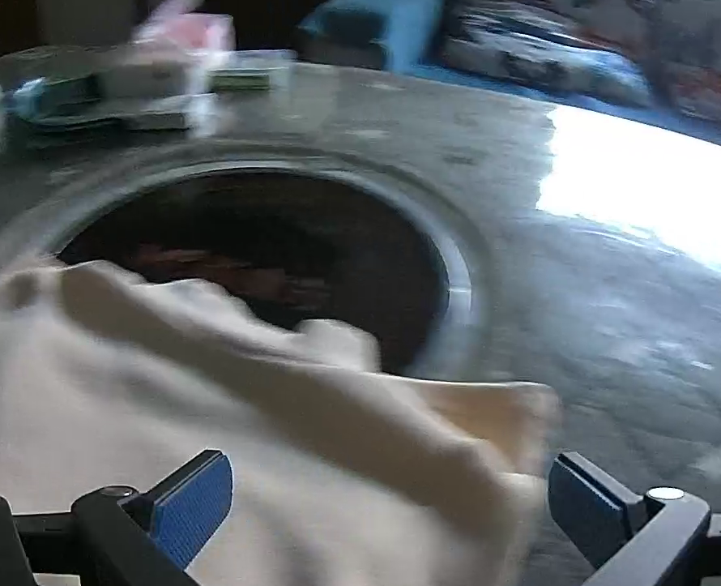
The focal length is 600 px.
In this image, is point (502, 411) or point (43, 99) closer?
point (502, 411)

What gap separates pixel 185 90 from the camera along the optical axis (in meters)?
0.481

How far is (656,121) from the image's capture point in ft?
4.719

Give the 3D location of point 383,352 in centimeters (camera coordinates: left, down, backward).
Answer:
(-1.0, 2.7, -27.1)

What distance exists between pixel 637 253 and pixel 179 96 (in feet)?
1.219

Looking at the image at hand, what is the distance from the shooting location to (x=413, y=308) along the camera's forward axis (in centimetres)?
29.8

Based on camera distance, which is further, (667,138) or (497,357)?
(667,138)

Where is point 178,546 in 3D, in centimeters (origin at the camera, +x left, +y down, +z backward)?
(3.4, 4.6, -10.0)

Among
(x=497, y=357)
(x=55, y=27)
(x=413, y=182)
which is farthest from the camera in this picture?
(x=55, y=27)

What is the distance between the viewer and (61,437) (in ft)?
0.669

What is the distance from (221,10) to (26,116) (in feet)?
7.432

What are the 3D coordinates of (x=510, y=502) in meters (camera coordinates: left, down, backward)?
(-0.046, 0.065, -0.175)

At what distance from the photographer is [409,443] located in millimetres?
200

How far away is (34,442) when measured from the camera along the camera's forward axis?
0.649 feet

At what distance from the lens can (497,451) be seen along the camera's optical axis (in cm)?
19.9

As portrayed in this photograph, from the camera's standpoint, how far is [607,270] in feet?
1.051

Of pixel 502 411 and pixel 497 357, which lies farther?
pixel 497 357

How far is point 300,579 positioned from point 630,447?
0.143 metres

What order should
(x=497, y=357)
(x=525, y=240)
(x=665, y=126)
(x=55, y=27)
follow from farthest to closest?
(x=55, y=27) → (x=665, y=126) → (x=525, y=240) → (x=497, y=357)

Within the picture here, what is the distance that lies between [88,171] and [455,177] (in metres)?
0.265

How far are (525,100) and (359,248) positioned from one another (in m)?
0.291

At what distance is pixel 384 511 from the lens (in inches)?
7.26

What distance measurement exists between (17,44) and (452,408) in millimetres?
3026
